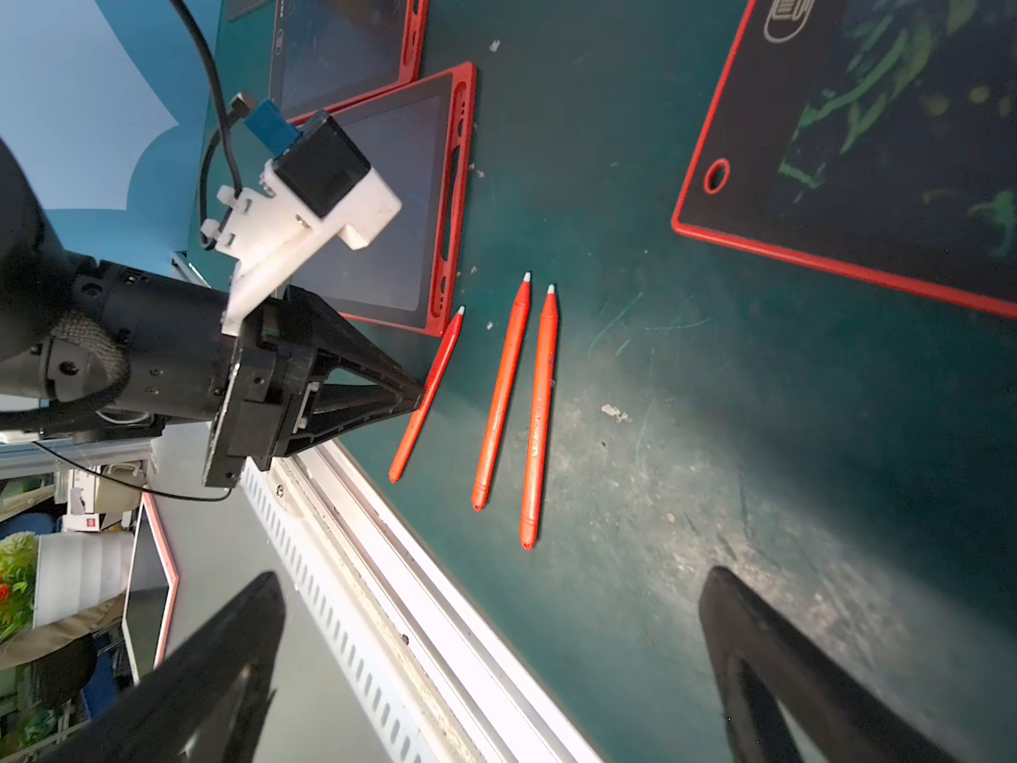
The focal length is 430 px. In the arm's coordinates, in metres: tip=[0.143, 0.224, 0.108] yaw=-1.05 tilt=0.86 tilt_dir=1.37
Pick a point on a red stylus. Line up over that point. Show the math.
Red stylus: at (547, 337)
Where the gripper would land: (651, 507)
Error right in the image ≈ -0.046 m
Error up in the image ≈ 0.065 m
Image right, in the arm's axes = (cos(yaw), sin(yaw)) = (cos(-1.05), sin(-1.05)) = (0.498, -0.867)
Image up, in the arm's axes = (-sin(yaw), cos(yaw)) = (0.867, 0.498)
Move = error right × image right + error up × image up = -0.046 × (0.498, -0.867) + 0.065 × (0.867, 0.498) = (0.033, 0.072) m
New position = tip + move = (0.143, 0.224) + (0.033, 0.072) = (0.176, 0.296) m
Length of the move = √(0.033² + 0.072²) = 0.079 m
Already lined up (within 0.02 m)? 0.079 ≥ 0.02, so no
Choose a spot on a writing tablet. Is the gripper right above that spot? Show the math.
Writing tablet: at (890, 160)
Where the gripper would land: (651, 507)
Error right in the image ≈ 0.073 m
Error up in the image ≈ 0.108 m
Image right, in the arm's axes = (cos(yaw), sin(yaw)) = (cos(-1.05), sin(-1.05)) = (0.498, -0.867)
Image up, in the arm's axes = (-sin(yaw), cos(yaw)) = (0.867, 0.498)
Move = error right × image right + error up × image up = 0.073 × (0.498, -0.867) + 0.108 × (0.867, 0.498) = (0.130, -0.010) m
New position = tip + move = (0.143, 0.224) + (0.130, -0.010) = (0.273, 0.214) m
Length of the move = √(0.130² + (-0.010)²) = 0.130 m
Lined up (within 0.02 m)? 0.130 ≥ 0.02, so no
